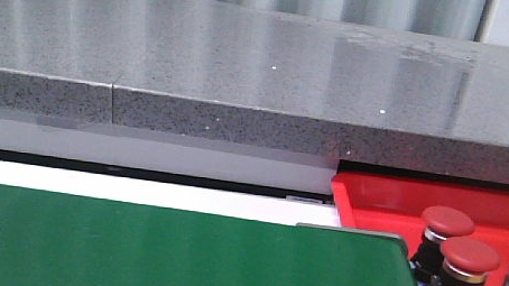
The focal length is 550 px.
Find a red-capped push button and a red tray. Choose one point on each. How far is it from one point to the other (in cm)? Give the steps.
Red-capped push button: at (447, 222), depth ≈ 40.3 cm
Red tray: at (372, 201), depth ≈ 56.0 cm
Offset in the image plane ≈ 2.6 cm
Depth offset = 56.0 − 40.3 = 15.7 cm
Total distance = √(offset in the image plane² + depth offset²) = √(2.6² + 15.7²) = 15.9 cm
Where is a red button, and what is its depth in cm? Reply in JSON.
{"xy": [468, 254], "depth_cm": 36.4}
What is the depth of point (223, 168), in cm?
55.8
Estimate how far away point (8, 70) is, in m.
0.503
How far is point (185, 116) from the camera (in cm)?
51.6
